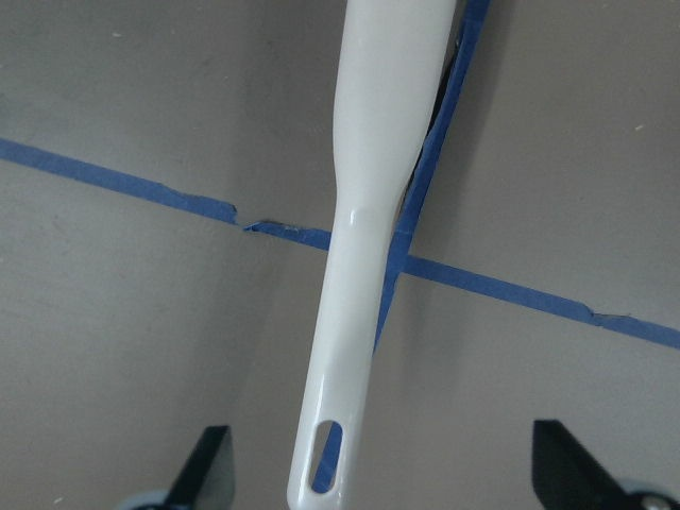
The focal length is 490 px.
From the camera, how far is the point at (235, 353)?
26.4 cm
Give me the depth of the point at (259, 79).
22.9 cm
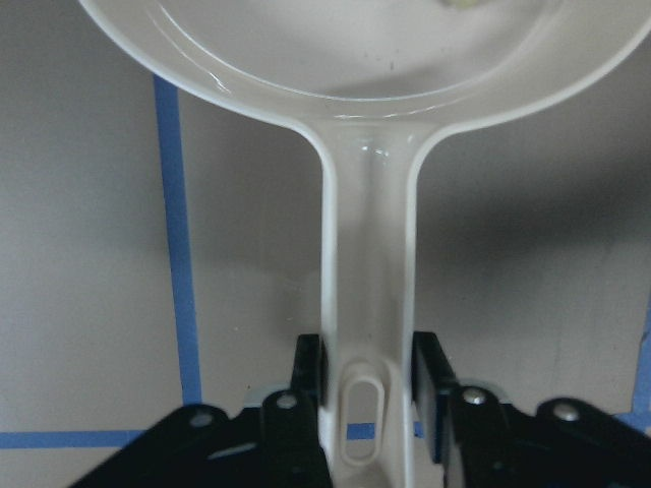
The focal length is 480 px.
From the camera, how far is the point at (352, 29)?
19.5 cm
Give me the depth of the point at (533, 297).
23.6 cm
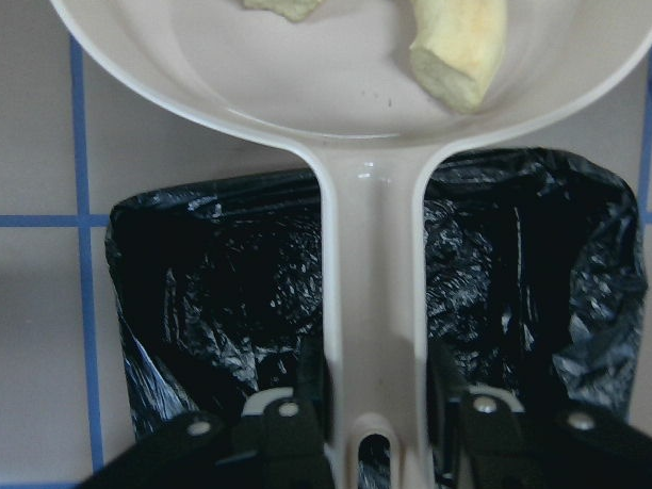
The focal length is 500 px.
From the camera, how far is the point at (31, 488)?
41.7 cm
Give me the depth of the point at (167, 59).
20.4 cm
